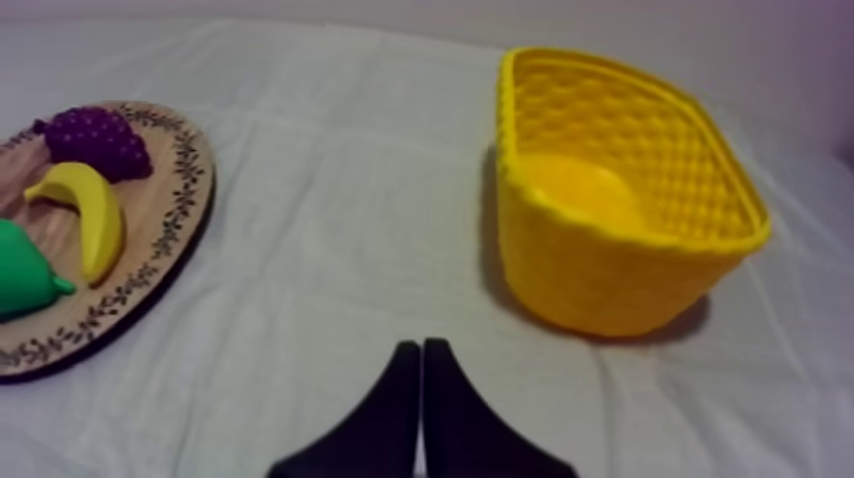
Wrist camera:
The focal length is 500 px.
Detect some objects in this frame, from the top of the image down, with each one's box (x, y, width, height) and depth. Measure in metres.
- yellow basket: [497, 48, 273, 289], 0.408 m
- wooden plate: [0, 102, 215, 281], 0.315 m
- purple toy grapes: [33, 107, 119, 76], 0.315 m
- yellow toy banana: [24, 163, 101, 123], 0.293 m

